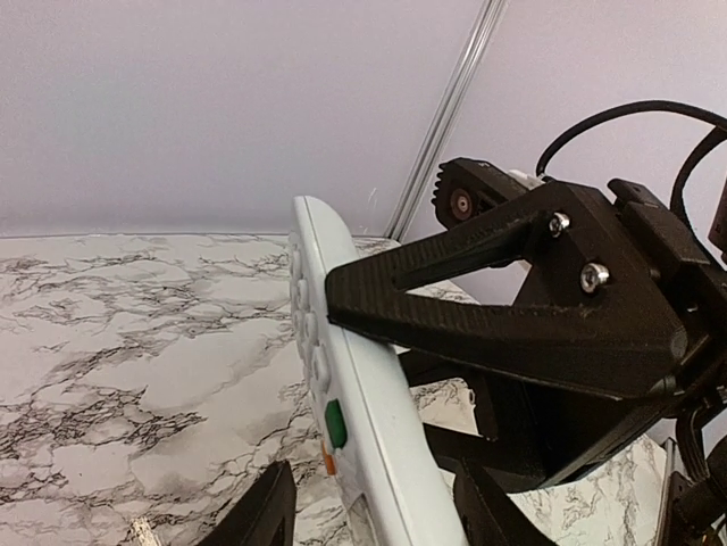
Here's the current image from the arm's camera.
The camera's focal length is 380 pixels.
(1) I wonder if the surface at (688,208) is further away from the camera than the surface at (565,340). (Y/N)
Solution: Y
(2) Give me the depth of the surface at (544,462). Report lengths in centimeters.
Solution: 10.9 centimeters
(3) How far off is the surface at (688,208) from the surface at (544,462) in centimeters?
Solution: 61.5 centimeters
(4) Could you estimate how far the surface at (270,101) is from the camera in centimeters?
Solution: 52.7 centimeters
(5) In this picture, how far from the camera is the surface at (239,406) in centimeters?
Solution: 29.8 centimeters
